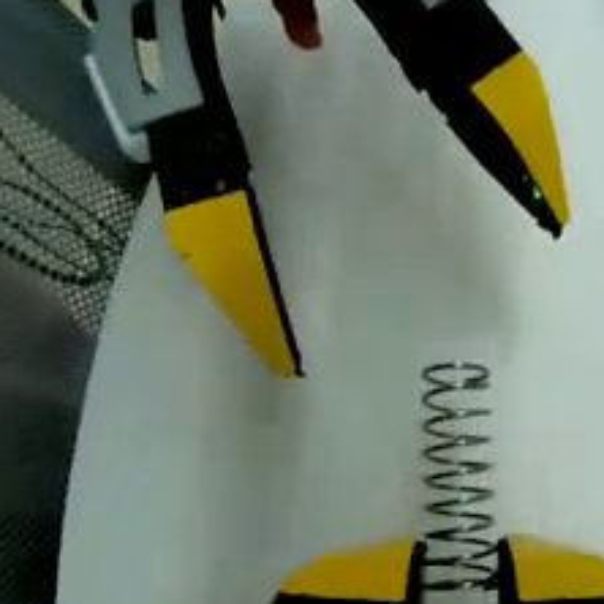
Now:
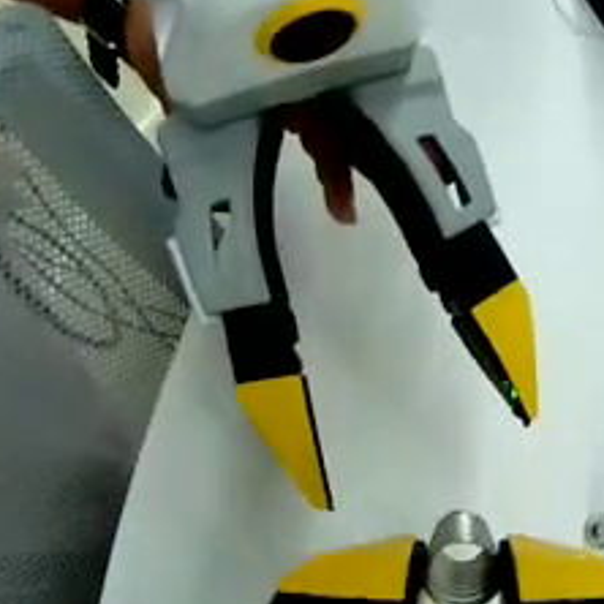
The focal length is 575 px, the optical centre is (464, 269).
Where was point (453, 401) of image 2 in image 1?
[465, 254]
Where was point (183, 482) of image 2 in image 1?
[140, 401]
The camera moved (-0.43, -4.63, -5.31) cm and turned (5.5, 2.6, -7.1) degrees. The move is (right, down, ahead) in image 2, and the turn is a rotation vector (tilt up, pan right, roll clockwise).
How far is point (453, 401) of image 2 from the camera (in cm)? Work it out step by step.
Same point in image 1: (465, 254)
Lens distortion: small
Corrected for the turn = (465, 254) rotated by (-5.5, -2.6, 7.1) degrees = (437, 308)
Disparity in y = 308 - 401 = -93 px
Pixels from centre = 308 - 269 = 39 px
Depth = (focal length * move down - pixels from centre * move ahead) / disparity = (575 * (-4.63) - 39 * (-5.31)) / (-93) = (-2662.25 - (-207.09)) / (-93) = -2455.16 / (-93) = 26.4 cm
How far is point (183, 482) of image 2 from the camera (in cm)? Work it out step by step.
Same point in image 1: (140, 401)
Lens distortion: too large to triangulate
Depth by eye ≈ 21.9 cm
